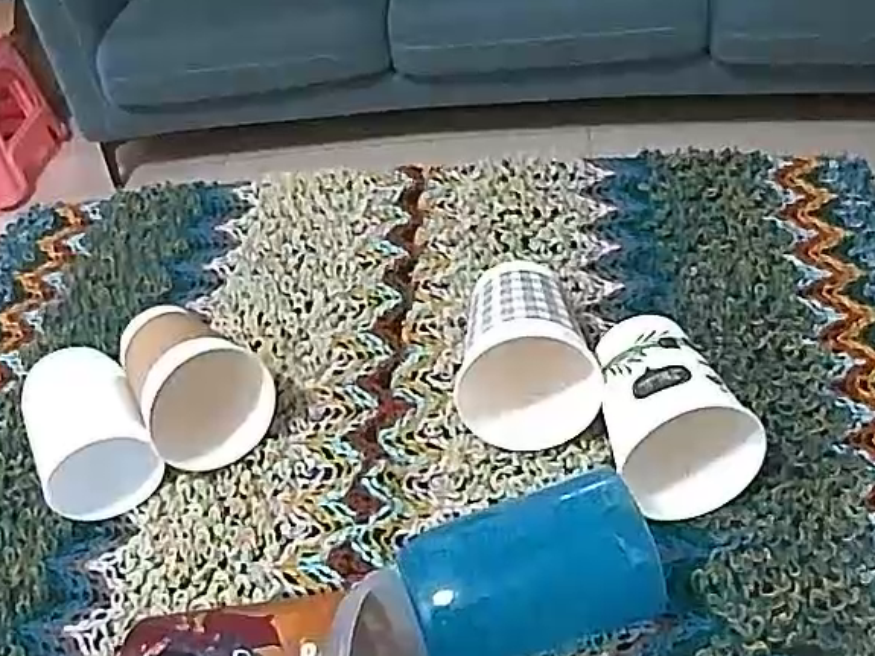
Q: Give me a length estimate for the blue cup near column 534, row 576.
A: about 9.8 centimeters
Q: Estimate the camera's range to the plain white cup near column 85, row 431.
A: about 43.6 centimeters
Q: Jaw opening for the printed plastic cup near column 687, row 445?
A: about 5.6 centimeters
